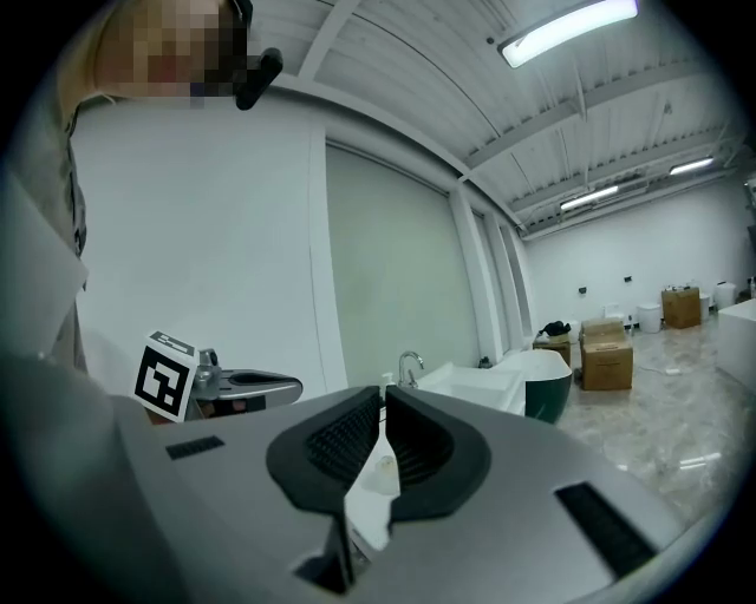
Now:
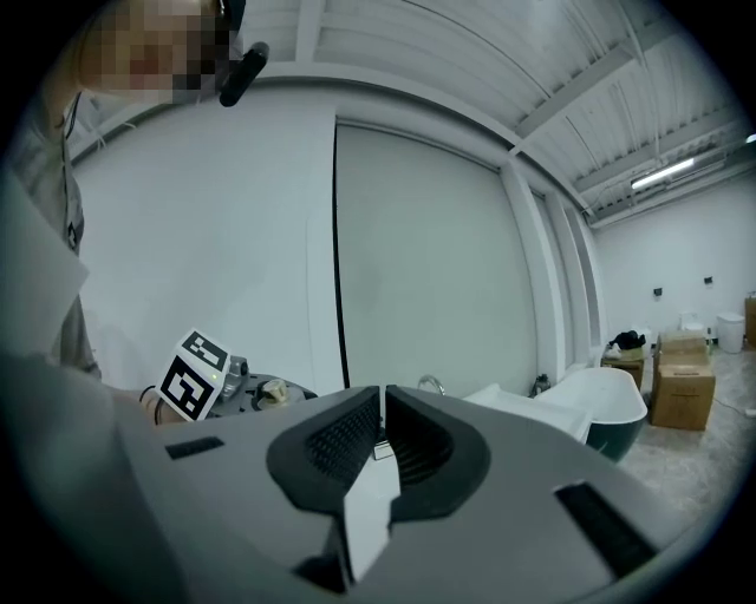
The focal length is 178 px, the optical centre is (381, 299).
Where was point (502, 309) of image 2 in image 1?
[449, 306]
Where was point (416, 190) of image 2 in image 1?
[384, 210]
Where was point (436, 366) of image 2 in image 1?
[404, 351]
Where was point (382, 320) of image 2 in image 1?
[363, 315]
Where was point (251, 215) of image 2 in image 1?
[258, 222]
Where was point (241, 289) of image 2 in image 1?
[254, 289]
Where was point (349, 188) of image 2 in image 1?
[332, 204]
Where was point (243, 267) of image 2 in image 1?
[255, 269]
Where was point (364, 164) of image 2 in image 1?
[344, 184]
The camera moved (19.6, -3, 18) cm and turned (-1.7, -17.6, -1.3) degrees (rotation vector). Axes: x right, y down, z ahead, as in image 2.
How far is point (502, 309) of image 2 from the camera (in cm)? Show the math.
Same point in image 1: (449, 306)
Lens distortion: too large to triangulate
Estimated depth ≈ 108.4 cm
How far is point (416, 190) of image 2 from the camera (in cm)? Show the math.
Same point in image 1: (384, 210)
Lens distortion: too large to triangulate
Estimated depth ≈ 97.2 cm
